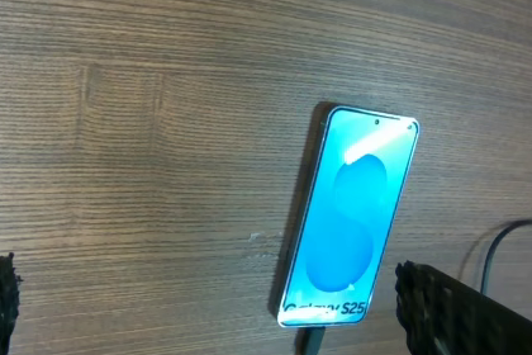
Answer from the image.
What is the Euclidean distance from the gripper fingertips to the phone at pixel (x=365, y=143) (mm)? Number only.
184

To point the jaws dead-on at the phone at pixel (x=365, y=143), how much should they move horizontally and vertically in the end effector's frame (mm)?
92 to the right / 42 down

